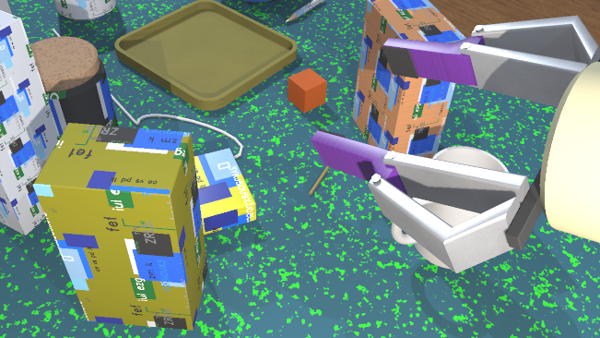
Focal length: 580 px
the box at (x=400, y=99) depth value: 57.9 centimetres
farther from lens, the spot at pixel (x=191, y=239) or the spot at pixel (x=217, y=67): The spot at pixel (x=217, y=67)
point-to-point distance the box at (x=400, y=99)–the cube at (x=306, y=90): 15.2 centimetres
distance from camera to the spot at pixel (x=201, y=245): 50.9 centimetres
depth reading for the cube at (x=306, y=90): 69.6 centimetres
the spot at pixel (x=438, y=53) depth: 32.1 centimetres
